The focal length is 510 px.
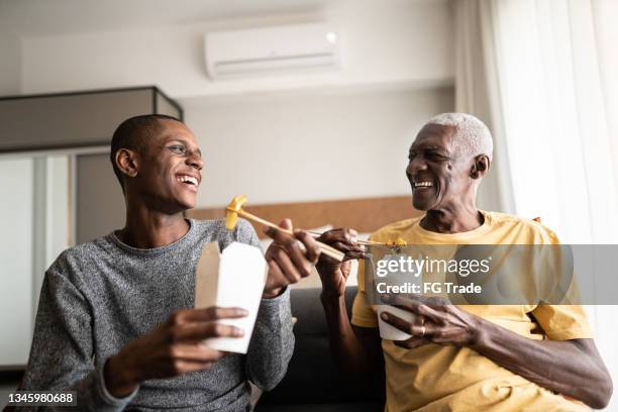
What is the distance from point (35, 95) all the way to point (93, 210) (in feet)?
3.27

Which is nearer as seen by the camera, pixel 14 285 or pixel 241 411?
pixel 241 411

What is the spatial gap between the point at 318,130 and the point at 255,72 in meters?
0.68

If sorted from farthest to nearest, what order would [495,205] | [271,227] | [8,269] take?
1. [8,269]
2. [495,205]
3. [271,227]

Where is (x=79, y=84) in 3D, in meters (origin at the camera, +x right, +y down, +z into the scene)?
(-1.91, -1.01, 4.25)

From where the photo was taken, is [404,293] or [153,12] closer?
[404,293]

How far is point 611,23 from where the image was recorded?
1.71m

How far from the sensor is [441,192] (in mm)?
1415

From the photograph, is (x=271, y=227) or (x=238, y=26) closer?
(x=271, y=227)

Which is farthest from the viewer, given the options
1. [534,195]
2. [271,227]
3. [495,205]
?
[495,205]

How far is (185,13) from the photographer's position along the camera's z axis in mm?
4008

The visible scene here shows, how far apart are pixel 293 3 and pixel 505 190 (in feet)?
7.11

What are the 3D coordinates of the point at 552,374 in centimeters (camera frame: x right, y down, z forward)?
(56, 38, 117)

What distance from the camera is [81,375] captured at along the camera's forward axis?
1.11 metres

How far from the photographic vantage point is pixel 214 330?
841mm

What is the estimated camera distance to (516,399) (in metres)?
1.14

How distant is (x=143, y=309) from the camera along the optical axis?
4.02 ft

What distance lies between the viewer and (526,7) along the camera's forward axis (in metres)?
2.67

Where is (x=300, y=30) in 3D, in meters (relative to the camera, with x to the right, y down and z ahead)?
(-0.07, -1.34, 3.92)

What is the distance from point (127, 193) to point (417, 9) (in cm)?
329

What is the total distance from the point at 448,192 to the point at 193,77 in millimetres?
3167

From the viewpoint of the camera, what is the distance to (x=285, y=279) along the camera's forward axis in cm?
108

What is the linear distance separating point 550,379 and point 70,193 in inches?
146
